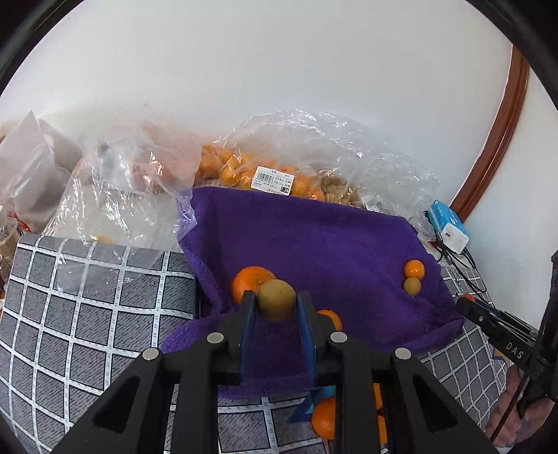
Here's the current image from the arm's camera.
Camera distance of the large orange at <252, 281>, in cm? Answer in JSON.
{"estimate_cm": 16.6}
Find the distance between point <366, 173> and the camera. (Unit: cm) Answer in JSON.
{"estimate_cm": 35.2}
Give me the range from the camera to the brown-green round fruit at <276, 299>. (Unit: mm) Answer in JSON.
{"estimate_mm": 113}
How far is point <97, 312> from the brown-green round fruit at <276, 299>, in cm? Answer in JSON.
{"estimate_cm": 15.8}
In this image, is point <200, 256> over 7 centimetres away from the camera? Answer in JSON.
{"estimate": true}
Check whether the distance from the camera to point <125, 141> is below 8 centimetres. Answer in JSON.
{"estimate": false}
